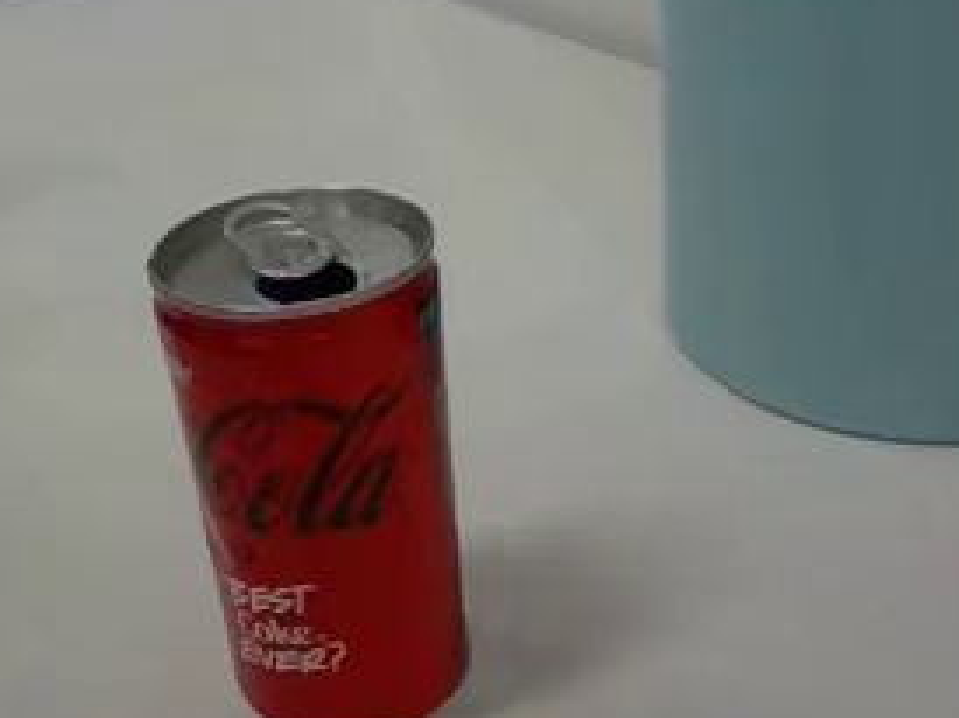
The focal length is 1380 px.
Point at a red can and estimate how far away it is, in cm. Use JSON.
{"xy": [306, 369], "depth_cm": 23.4}
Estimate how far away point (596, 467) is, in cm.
36.8
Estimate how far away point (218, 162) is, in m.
0.578
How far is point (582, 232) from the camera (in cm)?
49.0
